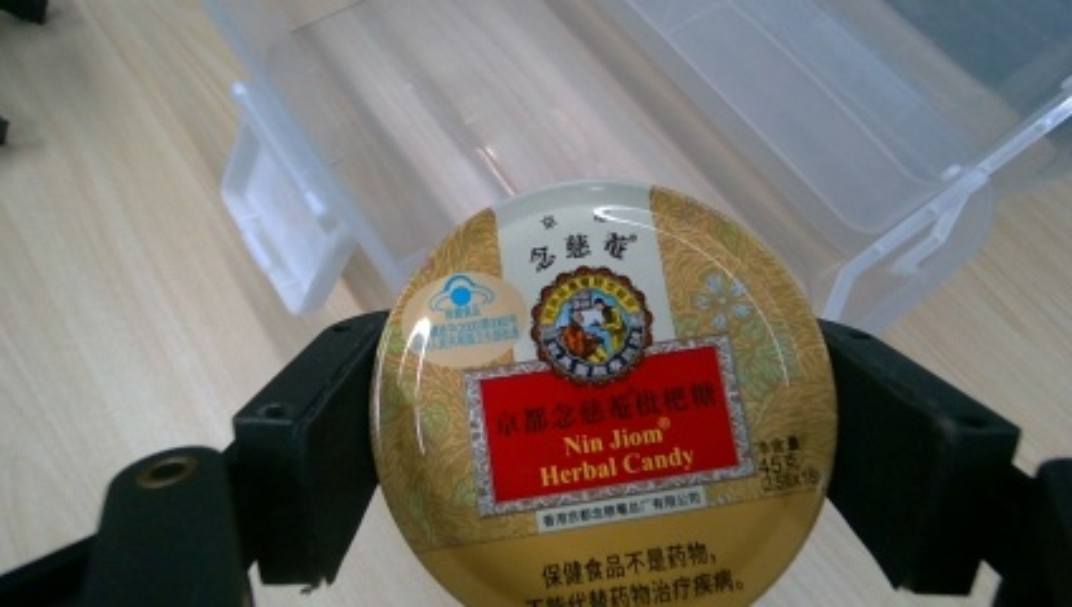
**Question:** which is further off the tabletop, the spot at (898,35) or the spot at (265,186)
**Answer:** spot at (265,186)

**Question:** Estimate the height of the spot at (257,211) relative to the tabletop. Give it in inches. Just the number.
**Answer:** 2.1

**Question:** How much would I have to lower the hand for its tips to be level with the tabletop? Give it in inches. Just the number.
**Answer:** 5.8

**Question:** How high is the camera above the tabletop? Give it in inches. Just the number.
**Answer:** 10.0

